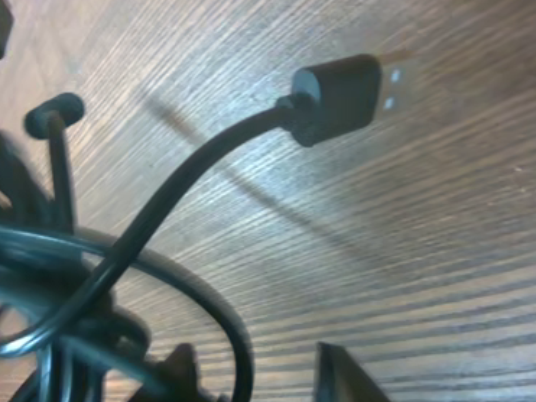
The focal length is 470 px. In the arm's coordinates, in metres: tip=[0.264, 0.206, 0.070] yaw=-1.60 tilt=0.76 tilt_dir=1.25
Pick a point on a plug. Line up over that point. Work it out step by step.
Plug: at (359, 96)
Where the gripper would land: (429, 261)
Gap right in the image ≈ -0.020 m
Gap up in the image ≈ 0.053 m
Image right, in the arm's axes = (cos(yaw), sin(yaw)) = (cos(-1.60), sin(-1.60)) = (-0.029, -1.000)
Image up, in the arm's axes = (-sin(yaw), cos(yaw)) = (1.000, -0.029)
Move = gap right × image right + gap up × image up = -0.020 × (-0.029, -1.000) + 0.053 × (1.000, -0.029) = (0.054, 0.018) m
Target = tip + move = (0.264, 0.206) + (0.054, 0.018) = (0.318, 0.224) m
Distance to move = √(0.054² + 0.018²) = 0.057 m
Lined up before moving (within 0.02 m)? 0.057 ≥ 0.02, so no
